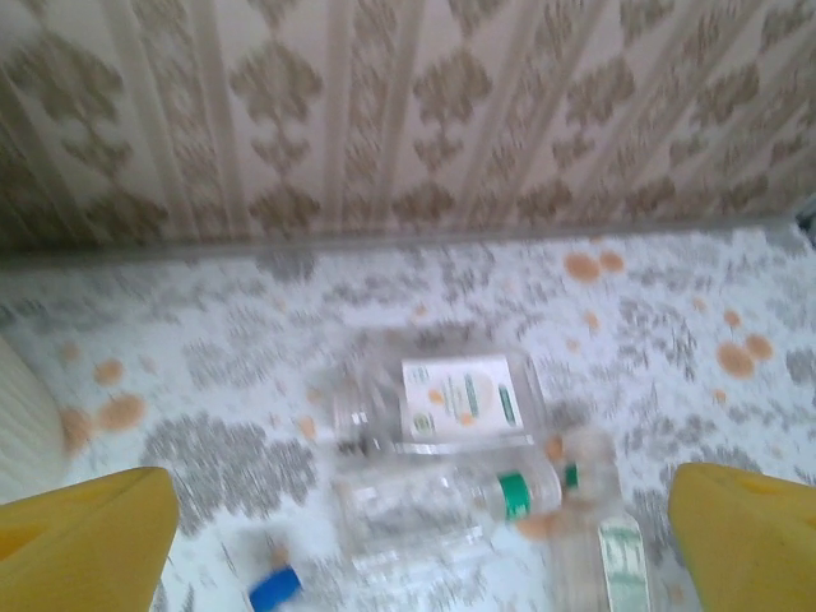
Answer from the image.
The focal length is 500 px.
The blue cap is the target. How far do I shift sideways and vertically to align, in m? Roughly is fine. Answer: 0.08 m left; 0.21 m down
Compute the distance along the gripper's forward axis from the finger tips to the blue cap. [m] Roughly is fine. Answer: 0.13 m
